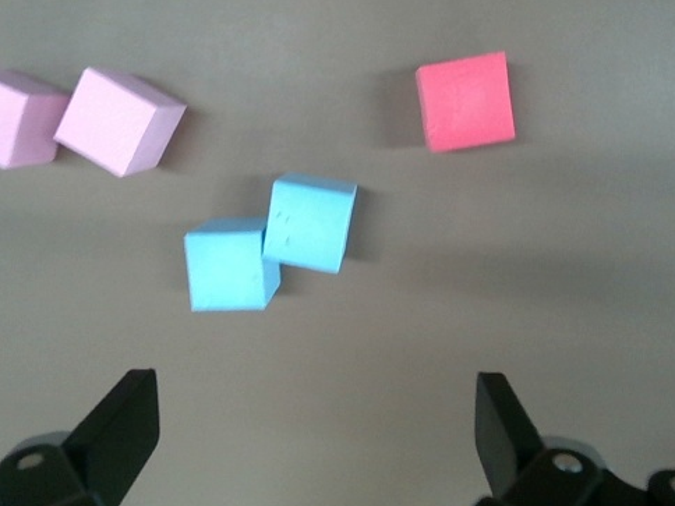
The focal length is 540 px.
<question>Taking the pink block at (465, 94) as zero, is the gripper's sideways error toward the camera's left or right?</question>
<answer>Left.</answer>
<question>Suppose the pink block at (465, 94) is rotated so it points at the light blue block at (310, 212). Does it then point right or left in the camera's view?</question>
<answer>Left.</answer>
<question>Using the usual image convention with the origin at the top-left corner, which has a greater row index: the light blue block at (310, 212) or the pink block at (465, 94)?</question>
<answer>The light blue block.</answer>
